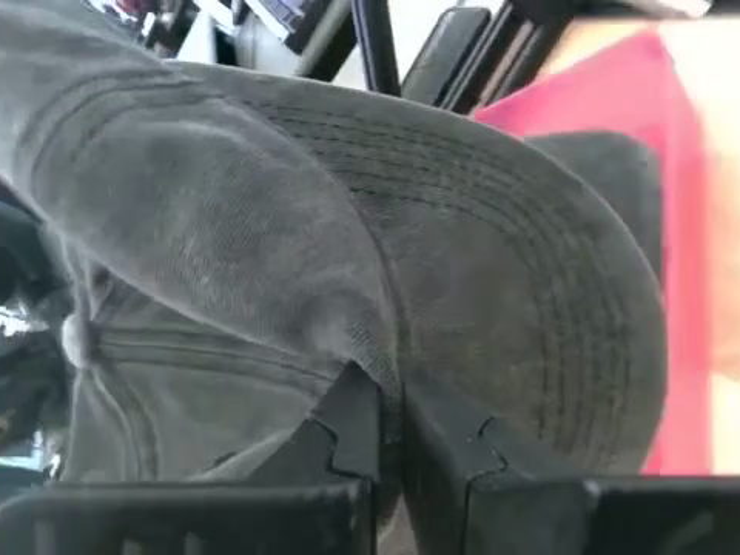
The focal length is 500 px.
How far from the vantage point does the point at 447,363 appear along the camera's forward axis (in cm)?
12.0

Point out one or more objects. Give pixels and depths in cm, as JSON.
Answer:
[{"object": "grey hat", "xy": [295, 232], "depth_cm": 10.6}]

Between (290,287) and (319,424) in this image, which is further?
(290,287)

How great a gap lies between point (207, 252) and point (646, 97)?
0.294 m

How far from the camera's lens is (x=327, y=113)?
4.76 inches

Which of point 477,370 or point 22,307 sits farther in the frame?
point 22,307

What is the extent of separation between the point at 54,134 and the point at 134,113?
0.019m

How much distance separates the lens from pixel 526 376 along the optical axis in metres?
0.125

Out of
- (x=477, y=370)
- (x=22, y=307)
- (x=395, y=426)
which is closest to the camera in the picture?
(x=395, y=426)

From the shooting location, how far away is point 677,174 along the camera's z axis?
10.25 inches

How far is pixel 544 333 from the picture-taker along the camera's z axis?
12.6 cm

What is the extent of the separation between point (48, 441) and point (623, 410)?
256 mm

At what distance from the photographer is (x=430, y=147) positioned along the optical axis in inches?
4.81

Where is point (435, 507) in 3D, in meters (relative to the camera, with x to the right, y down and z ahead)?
(0.009, 0.033, 0.073)

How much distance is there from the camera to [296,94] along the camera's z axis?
0.395 feet

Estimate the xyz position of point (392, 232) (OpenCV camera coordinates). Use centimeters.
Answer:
(0.5, -1.1, 12.0)

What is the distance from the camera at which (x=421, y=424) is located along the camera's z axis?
7.7 cm

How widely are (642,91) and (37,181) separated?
314 mm
